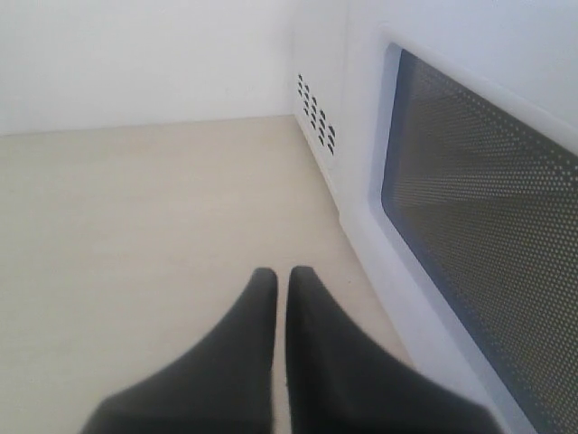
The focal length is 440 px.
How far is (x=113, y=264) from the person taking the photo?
1.015 feet

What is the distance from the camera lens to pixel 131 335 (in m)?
0.256

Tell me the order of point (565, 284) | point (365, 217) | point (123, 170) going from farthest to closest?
point (123, 170), point (365, 217), point (565, 284)

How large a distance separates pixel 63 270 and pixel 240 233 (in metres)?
0.123

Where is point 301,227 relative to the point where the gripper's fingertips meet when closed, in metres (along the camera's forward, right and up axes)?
(0.216, 0.009, 0.009)

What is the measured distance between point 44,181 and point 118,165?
6.6cm

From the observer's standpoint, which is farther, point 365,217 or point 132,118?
point 132,118

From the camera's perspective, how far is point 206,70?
495mm

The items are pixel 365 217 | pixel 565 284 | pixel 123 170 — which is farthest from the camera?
pixel 123 170

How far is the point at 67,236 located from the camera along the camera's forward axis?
0.339m

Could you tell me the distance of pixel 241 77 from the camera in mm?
505

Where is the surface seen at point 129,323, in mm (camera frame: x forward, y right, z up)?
(264, -93, -74)

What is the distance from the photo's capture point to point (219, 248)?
319mm

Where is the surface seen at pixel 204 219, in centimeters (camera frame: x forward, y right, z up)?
(35.1, -6.6, -1.8)

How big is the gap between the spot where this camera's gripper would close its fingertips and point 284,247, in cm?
19.7

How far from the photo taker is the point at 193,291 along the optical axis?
28.9 centimetres

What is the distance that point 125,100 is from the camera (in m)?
0.499

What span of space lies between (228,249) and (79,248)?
0.358 ft

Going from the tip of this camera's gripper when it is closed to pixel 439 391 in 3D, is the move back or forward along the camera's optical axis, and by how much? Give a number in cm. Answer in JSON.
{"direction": "back", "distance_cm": 5.9}

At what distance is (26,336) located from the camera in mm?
259

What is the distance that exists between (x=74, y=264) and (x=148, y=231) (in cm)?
5.5

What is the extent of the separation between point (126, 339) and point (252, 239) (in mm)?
109

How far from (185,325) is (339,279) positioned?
0.099 m

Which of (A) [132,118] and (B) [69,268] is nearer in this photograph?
(B) [69,268]

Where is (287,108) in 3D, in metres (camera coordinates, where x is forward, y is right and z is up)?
(0.539, 0.000, 0.108)

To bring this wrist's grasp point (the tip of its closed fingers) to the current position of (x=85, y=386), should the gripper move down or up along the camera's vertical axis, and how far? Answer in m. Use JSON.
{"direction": "down", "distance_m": 0.065}
